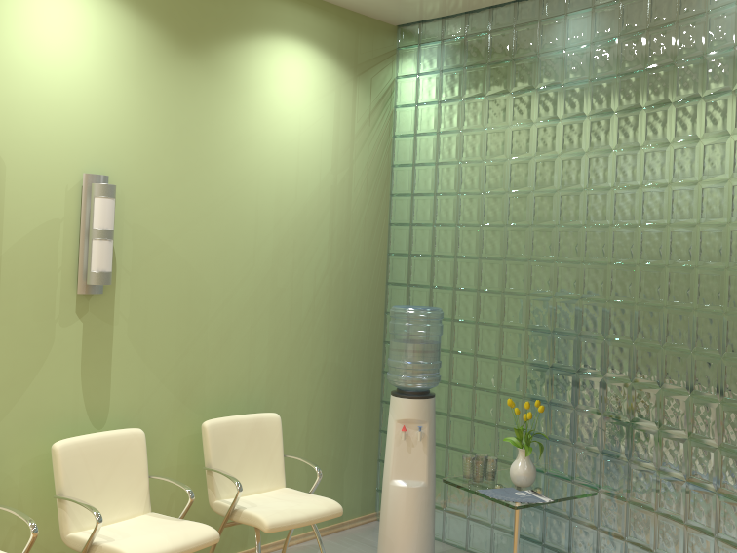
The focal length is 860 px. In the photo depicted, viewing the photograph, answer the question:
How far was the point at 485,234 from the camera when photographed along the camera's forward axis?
5.26 m

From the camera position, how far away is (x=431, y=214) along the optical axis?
18.4ft

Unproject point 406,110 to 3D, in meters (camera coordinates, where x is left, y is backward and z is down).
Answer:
(-0.25, -5.77, -1.11)

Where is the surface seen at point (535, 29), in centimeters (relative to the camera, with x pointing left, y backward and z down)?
(-98, -498, -145)

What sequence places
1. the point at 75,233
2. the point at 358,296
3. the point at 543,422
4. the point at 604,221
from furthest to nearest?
the point at 358,296
the point at 543,422
the point at 604,221
the point at 75,233

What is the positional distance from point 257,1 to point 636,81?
85.5 inches

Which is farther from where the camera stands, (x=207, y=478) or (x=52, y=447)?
(x=207, y=478)

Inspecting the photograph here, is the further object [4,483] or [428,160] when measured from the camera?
[428,160]

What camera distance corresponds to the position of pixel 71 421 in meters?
4.26

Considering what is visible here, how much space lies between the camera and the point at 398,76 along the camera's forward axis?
19.1ft

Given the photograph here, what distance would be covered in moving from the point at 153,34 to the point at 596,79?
235 cm

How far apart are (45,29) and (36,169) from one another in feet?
2.13

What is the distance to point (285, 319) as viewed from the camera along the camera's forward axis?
5228mm

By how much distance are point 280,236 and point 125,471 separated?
161 cm

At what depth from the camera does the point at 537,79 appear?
4.96m

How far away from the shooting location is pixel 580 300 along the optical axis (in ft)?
15.3

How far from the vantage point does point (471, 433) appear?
210 inches

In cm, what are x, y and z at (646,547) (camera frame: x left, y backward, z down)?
(-137, -425, 133)

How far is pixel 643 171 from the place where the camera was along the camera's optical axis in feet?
14.1

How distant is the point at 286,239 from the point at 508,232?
1330 millimetres

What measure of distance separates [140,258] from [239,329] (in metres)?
0.76

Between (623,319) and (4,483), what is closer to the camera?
(4,483)

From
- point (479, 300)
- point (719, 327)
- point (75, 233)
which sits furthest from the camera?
point (479, 300)
